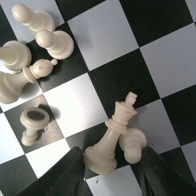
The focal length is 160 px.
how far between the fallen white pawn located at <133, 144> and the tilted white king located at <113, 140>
1.1 cm

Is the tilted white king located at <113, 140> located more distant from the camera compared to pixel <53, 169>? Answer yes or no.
yes

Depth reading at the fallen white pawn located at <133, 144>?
8.0 cm

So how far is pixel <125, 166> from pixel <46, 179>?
5.8 cm

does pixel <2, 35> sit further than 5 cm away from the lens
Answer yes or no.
yes

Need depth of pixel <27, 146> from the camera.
11.1 cm

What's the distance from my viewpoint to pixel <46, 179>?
5.7 cm

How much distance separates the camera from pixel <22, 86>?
9.6 cm

